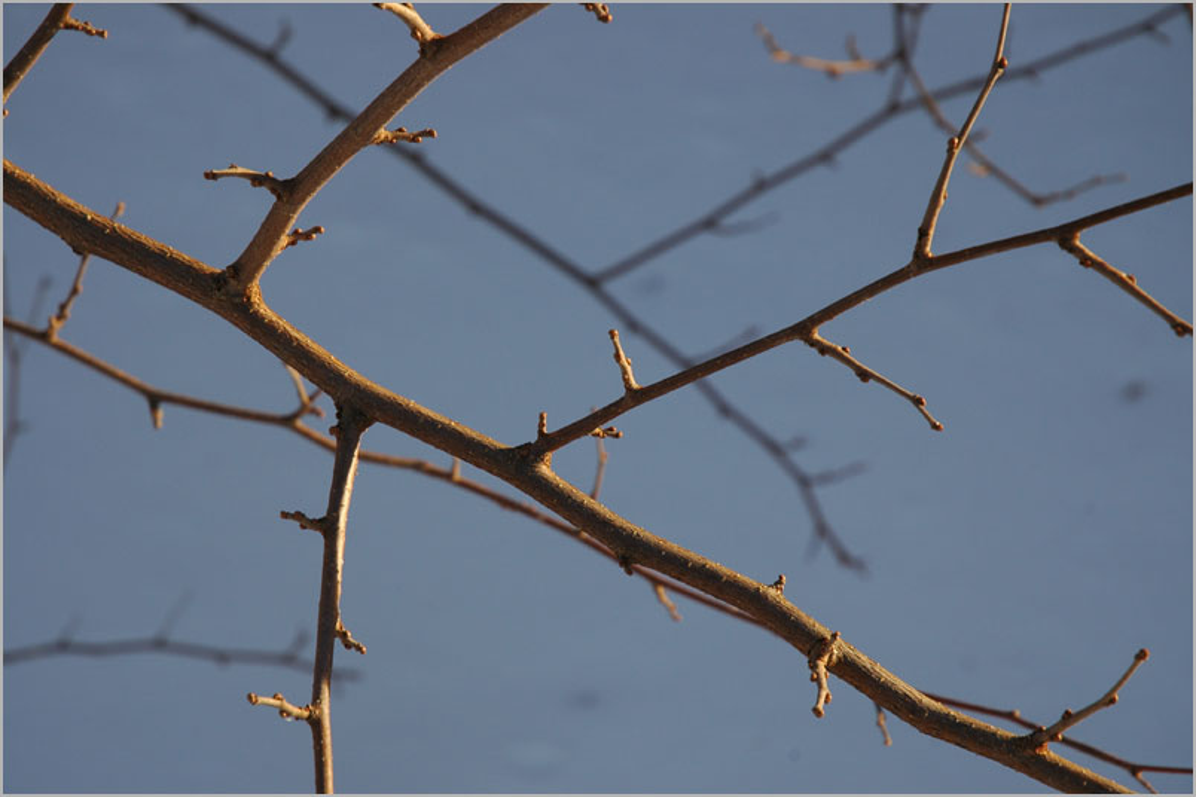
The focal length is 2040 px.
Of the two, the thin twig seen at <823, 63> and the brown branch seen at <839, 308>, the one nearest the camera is the brown branch.
